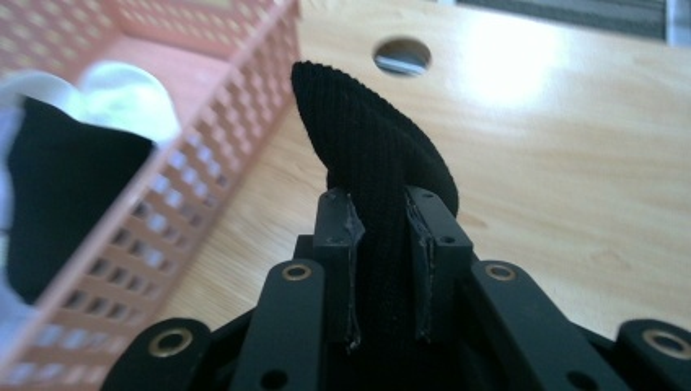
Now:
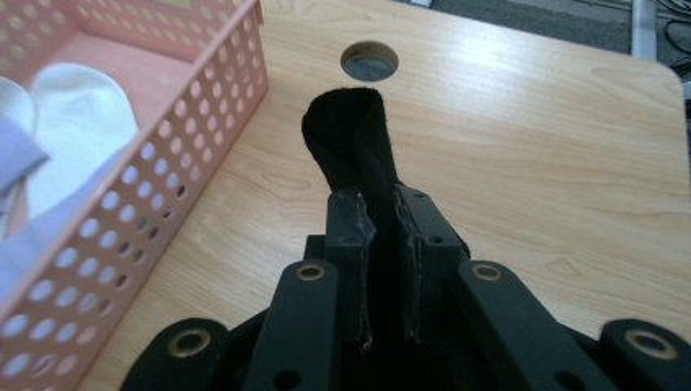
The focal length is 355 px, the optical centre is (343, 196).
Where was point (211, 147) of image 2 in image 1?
[249, 139]
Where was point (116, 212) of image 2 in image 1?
[163, 198]
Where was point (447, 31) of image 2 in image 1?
[478, 25]
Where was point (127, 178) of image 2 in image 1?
[175, 163]
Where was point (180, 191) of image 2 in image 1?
[220, 180]
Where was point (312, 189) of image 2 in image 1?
hidden
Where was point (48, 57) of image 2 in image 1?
[94, 59]
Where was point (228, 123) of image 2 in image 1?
[267, 116]
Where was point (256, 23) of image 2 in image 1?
[294, 20]
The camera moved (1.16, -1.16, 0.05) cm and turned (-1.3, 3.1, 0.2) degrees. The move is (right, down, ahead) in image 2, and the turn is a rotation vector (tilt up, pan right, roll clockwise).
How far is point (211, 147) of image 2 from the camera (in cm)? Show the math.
In image 1: (249, 139)
Lens distortion: small
With the camera's turn undone = (249, 139) rotated by (1.3, -3.1, -0.2) degrees = (227, 130)
Parallax in y = 130 - 147 = -17 px
Pixels from centre = 130 - 196 = -66 px
Depth = (focal length * move down - pixels from centre * move ahead) / parallax = (355 * (-1.16) - (-66) * 0.05) / (-17) = (-411.8 - (-3.3)) / (-17) = -408.5 / (-17) = 24.0 cm
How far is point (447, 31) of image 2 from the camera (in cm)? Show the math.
In image 1: (478, 25)
Lens distortion: small
With the camera's turn undone = (478, 25) rotated by (1.3, -3.1, -0.2) degrees = (457, 18)
Parallax in y = 18 - 31 = -13 px
Pixels from centre = 18 - 196 = -178 px
Depth = (focal length * move down - pixels from centre * move ahead) / parallax = (355 * (-1.16) - (-178) * 0.05) / (-13) = (-411.8 - (-8.9)) / (-13) = -402.9 / (-13) = 31.0 cm
